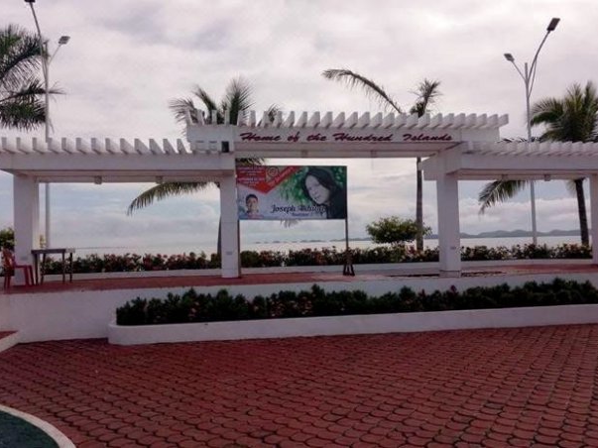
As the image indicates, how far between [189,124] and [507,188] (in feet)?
48.3

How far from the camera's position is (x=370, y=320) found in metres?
10.6

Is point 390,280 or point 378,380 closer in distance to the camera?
point 378,380

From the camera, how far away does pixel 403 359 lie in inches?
330

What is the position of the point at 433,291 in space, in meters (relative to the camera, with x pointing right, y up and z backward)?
(2.75, -1.39, -11.88)

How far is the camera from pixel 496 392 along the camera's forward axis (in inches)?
253

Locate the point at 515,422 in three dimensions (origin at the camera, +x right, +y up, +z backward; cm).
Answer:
(201, -185, -538)

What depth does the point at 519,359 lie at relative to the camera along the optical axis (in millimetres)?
8186

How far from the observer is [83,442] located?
5.25 meters

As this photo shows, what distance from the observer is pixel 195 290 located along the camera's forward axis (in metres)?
11.5

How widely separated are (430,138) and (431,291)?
4.17m

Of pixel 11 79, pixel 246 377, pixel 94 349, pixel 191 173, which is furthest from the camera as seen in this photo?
pixel 11 79

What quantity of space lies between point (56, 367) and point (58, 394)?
5.87 feet

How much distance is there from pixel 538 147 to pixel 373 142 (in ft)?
14.5

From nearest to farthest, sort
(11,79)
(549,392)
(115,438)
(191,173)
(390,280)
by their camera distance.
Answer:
(115,438) → (549,392) → (390,280) → (191,173) → (11,79)

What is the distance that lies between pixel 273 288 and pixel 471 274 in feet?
19.6

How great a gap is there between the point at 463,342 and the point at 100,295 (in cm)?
668

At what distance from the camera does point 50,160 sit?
44.2ft

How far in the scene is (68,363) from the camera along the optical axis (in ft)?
29.1

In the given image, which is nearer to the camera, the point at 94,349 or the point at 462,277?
the point at 94,349

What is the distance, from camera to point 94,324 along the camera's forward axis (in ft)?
36.6

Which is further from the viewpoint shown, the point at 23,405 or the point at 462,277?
the point at 462,277

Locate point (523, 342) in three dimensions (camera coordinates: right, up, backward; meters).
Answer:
(3.68, -1.95, -9.51)
